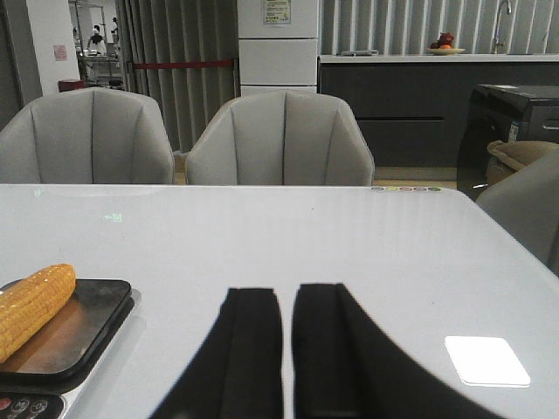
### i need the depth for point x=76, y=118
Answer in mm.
1184

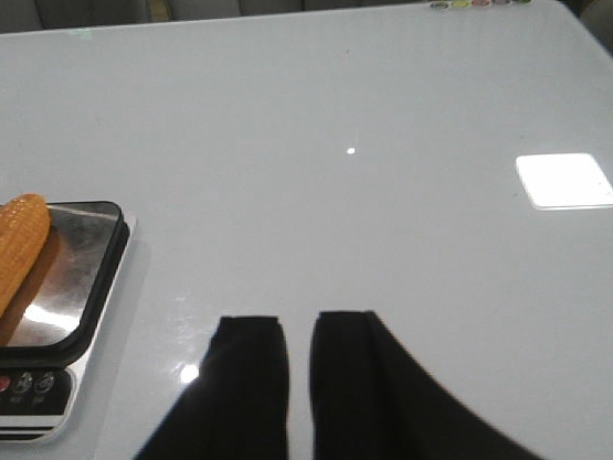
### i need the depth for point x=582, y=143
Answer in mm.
520

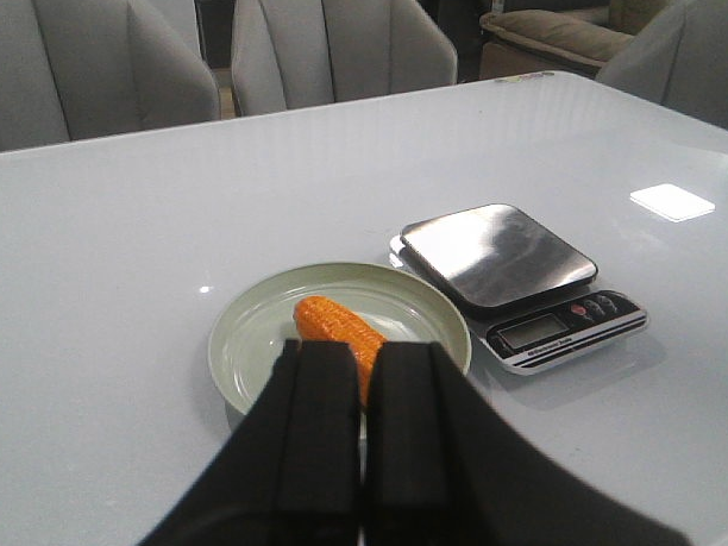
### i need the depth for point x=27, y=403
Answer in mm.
430

